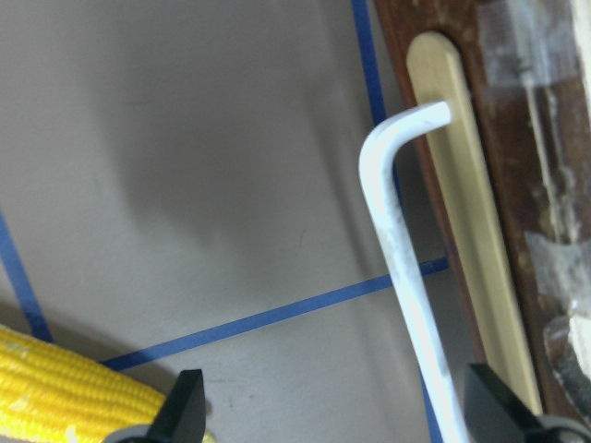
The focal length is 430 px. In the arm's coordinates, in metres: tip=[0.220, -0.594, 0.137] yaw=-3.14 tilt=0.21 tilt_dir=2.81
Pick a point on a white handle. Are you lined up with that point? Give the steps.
White handle: at (416, 122)
Where the gripper would land: (277, 271)
Gap right in the picture ≈ 0.043 m
Gap up in the picture ≈ 0.094 m
Picture right, in the arm's axes = (cos(yaw), sin(yaw)) = (cos(-3.14), sin(-3.14)) = (-1.000, -0.002)
Picture up, in the arm's axes = (-sin(yaw), cos(yaw)) = (0.002, -1.000)
Move = gap right · picture right + gap up · picture up = 0.043 · (-1.000, -0.002) + 0.094 · (0.002, -1.000) = (-0.043, -0.094) m
Goal = tip + move = (0.220, -0.594) + (-0.043, -0.094) = (0.177, -0.688) m
Distance to move = √((-0.043)² + (-0.094)²) = 0.103 m
Lined up (within 0.02 m)? 0.103 ≥ 0.02, so no
